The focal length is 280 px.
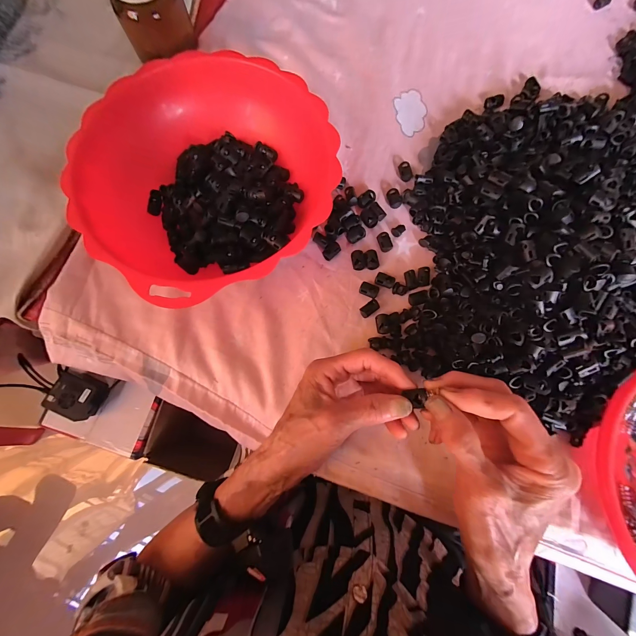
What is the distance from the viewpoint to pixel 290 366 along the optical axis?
282mm

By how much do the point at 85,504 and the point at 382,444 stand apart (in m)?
2.51

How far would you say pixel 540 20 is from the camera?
15.31 inches

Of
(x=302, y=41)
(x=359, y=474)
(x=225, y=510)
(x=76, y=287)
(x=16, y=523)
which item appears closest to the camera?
(x=225, y=510)

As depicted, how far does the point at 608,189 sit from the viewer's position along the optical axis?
25.7cm

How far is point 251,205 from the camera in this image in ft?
0.95

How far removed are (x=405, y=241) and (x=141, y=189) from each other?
28.9 centimetres

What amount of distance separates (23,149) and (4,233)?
0.374 feet

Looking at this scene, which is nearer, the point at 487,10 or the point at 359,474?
the point at 359,474

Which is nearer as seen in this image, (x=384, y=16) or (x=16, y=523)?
(x=384, y=16)

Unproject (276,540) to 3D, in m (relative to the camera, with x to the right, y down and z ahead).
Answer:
(-0.037, 0.195, 0.247)

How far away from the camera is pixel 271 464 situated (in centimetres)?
21.4

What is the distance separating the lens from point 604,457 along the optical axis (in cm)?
23.8

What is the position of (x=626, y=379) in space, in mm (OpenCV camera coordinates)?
(275, 55, 251)

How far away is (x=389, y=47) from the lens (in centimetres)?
37.2

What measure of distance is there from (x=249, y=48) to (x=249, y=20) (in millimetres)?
55

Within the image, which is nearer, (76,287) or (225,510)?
(225,510)

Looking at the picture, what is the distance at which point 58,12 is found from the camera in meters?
0.39

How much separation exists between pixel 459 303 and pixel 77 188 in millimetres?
368

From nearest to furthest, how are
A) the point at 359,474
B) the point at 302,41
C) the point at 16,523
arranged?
the point at 359,474 → the point at 302,41 → the point at 16,523

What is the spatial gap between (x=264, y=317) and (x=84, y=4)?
1.712 feet

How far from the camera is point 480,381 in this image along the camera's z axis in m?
0.20

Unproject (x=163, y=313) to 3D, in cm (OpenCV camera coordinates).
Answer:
(-16.2, -0.5, 29.6)
